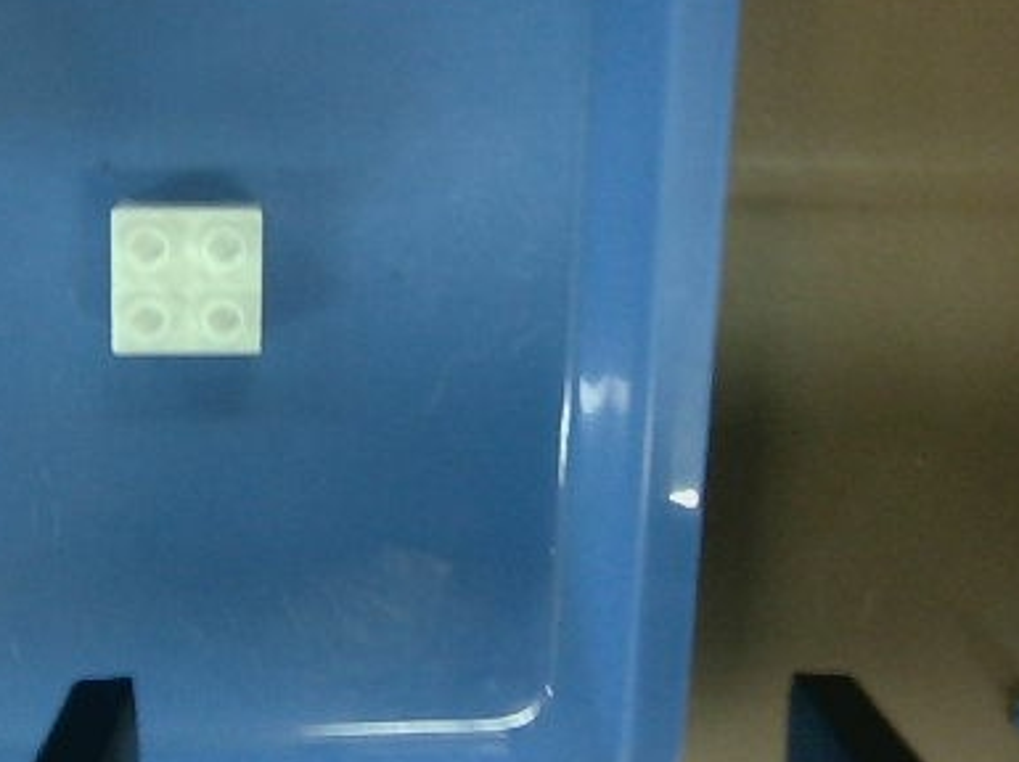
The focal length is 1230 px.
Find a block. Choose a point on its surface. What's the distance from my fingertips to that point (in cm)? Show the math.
Where the fingertips would meet: at (469, 706), depth ≈ 16.0 cm
Block: at (183, 260), depth ≈ 26.1 cm
Ahead = object depth - fingertip depth = 26.1 - 16.0 = 10.1 cm
Right of the fingertips ≈ -5.3 cm
Down from the fingertips ≈ -5.9 cm
Distance = √(ahead² + right² + down²) = √(10.1² + (-5.3)² + (-5.9)²) = 12.8 cm
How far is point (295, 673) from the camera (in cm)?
30.2
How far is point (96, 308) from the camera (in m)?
0.282
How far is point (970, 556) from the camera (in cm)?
31.3
